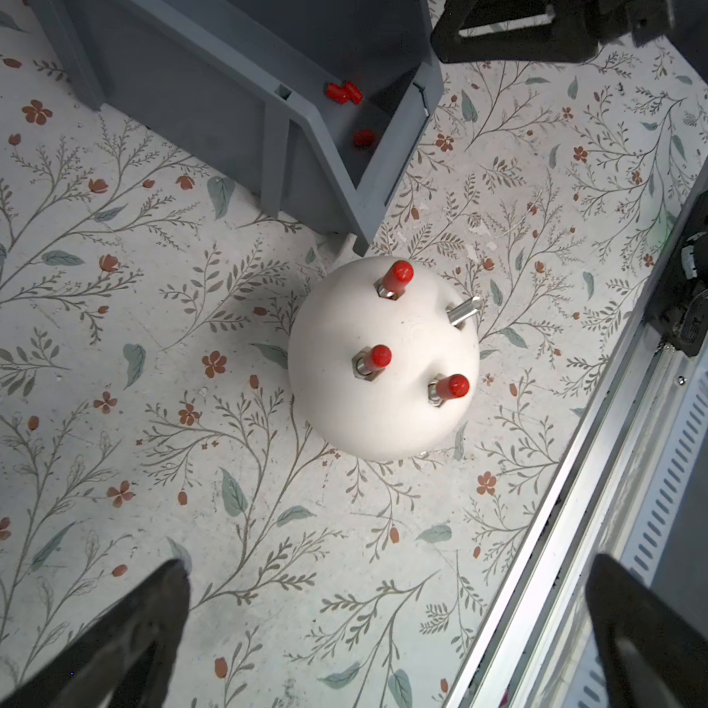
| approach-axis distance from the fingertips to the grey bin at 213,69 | 18.4 centimeters. |
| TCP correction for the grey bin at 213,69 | Left: 8.7 centimeters, up: 11.8 centimeters. |
